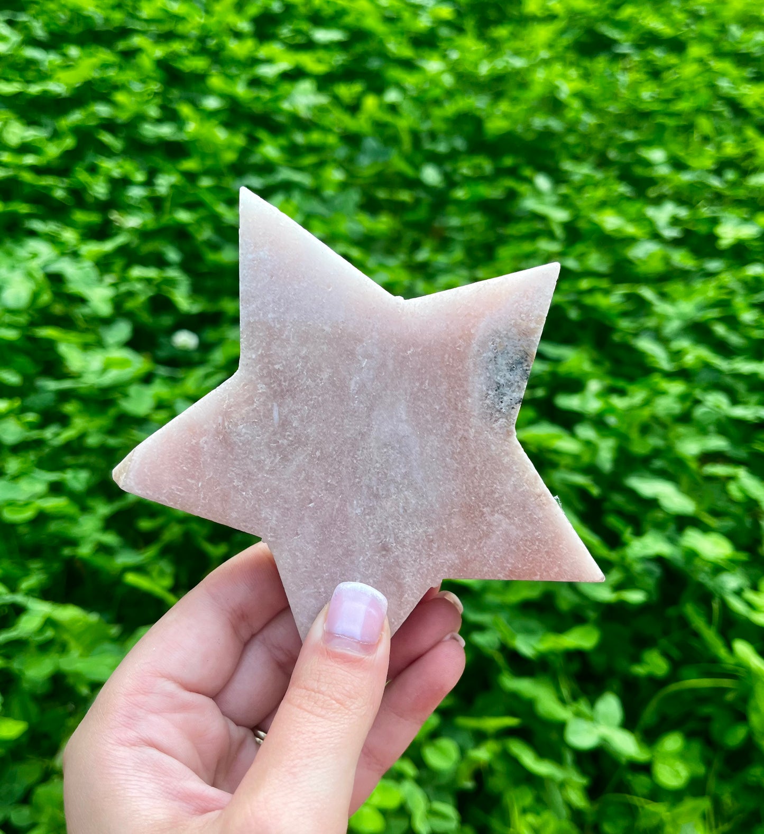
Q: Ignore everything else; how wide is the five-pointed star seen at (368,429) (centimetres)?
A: 9.8
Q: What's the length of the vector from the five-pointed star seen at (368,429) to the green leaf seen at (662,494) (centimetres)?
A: 10.8
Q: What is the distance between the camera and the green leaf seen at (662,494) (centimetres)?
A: 26.7
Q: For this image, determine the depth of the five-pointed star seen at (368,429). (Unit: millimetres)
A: 208
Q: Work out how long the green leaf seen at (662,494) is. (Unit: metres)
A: 0.022
